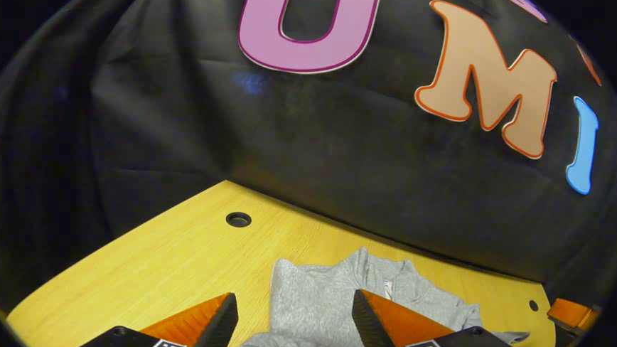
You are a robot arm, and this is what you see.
<question>distance the spot at (306, 254) and the grey sweatshirt seen at (312, 338)
No need to be exact.</question>
<answer>Roughly 18 centimetres.</answer>
<question>distance the spot at (301, 47) and the spot at (269, 212)
No need to be exact.</question>
<answer>Roughly 38 centimetres.</answer>
<question>distance the spot at (303, 288) and the spot at (365, 185)
No need to be exact.</question>
<answer>Roughly 24 centimetres.</answer>
<question>distance the spot at (417, 166) and the spot at (245, 281)
No need to be exact.</question>
<answer>Roughly 35 centimetres.</answer>
<question>How much distance separates the camera from the grey sweatshirt seen at (312, 338)? No need to be exact.</question>
<answer>Roughly 20 centimetres.</answer>
